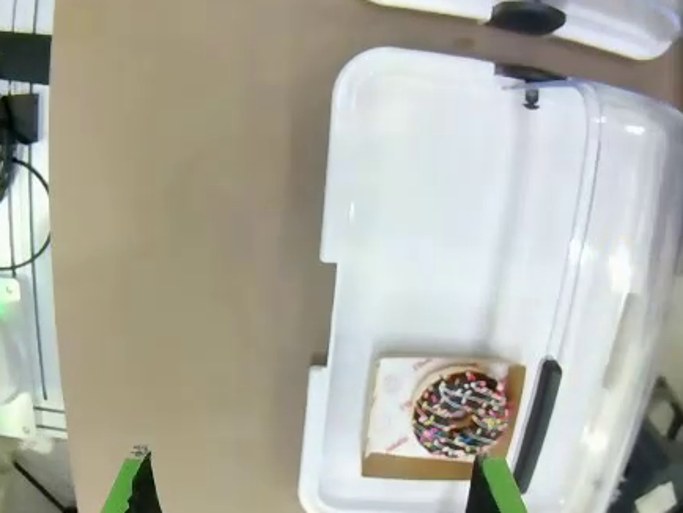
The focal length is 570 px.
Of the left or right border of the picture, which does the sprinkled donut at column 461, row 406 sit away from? Left.
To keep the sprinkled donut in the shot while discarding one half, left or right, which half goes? Left.
